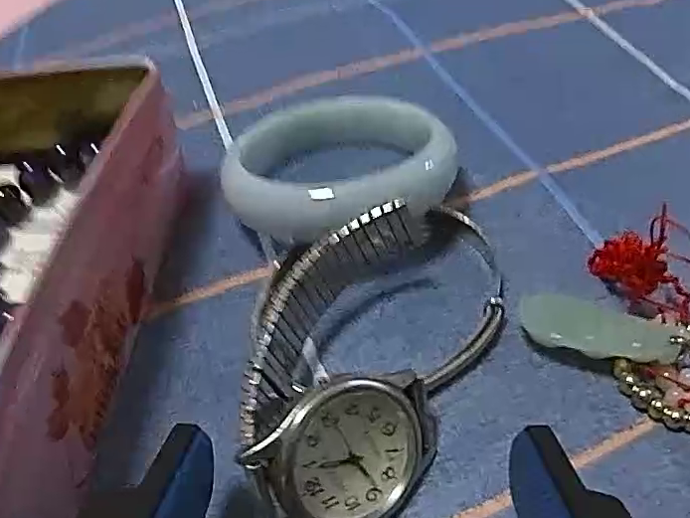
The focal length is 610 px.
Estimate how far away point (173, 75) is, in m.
0.251
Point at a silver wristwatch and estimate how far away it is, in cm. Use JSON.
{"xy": [338, 452], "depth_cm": 12.0}
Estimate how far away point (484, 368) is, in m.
0.151
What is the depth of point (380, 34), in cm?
25.9
